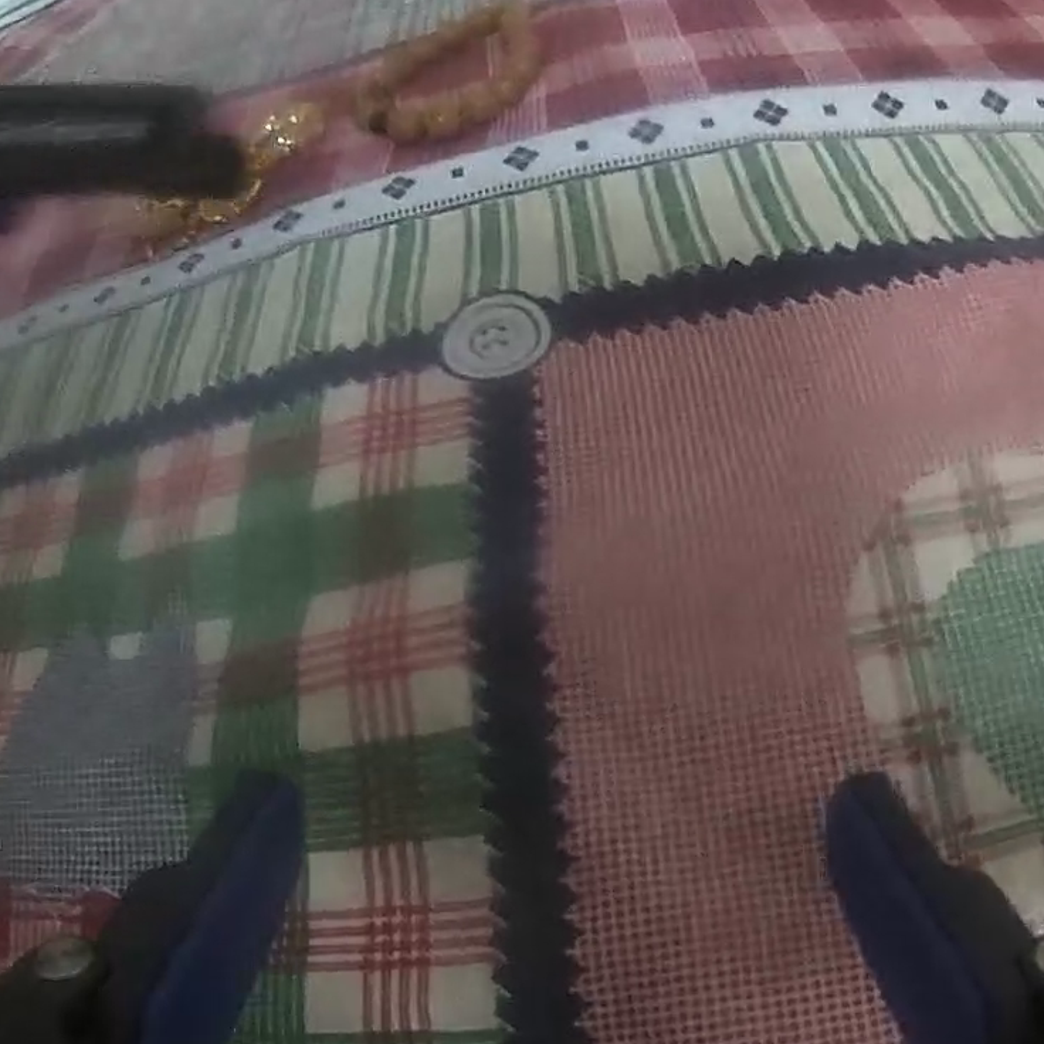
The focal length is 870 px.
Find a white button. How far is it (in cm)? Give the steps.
Pixel: (501, 334)
Opposite edges: (442, 348), (550, 325)
Span in pixels = sqrt((550 - 442)**2 + (348 - 325)**2) = 110 px
Actual span ~ 2.4 cm
Depth = focal length * actual span / span in pixels = 870 * 2.4 / 110 = 19.0 cm
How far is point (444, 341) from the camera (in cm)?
18.3
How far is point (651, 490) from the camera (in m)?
0.154
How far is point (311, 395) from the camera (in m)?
0.184
